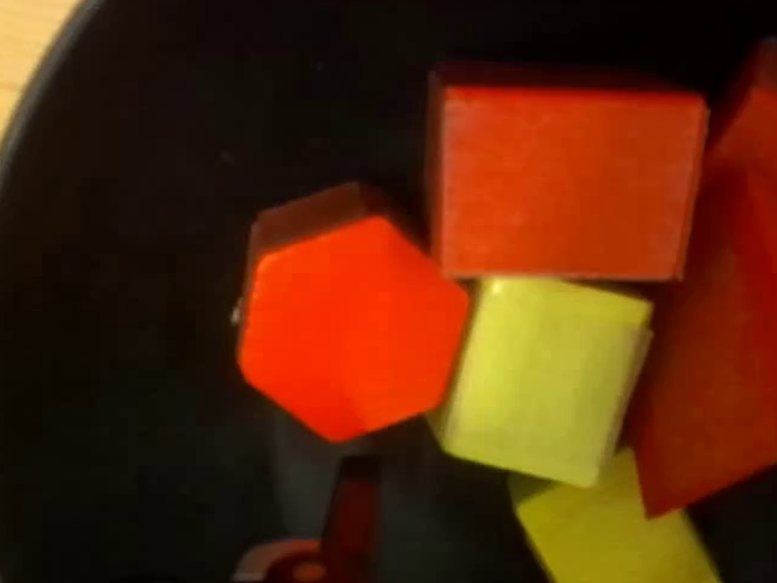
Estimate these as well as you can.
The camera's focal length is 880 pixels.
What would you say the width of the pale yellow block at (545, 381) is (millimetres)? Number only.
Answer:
30
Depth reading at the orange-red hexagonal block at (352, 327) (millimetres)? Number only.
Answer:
141
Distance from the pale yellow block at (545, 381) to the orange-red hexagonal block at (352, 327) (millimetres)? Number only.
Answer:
33
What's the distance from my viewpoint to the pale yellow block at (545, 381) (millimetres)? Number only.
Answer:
146
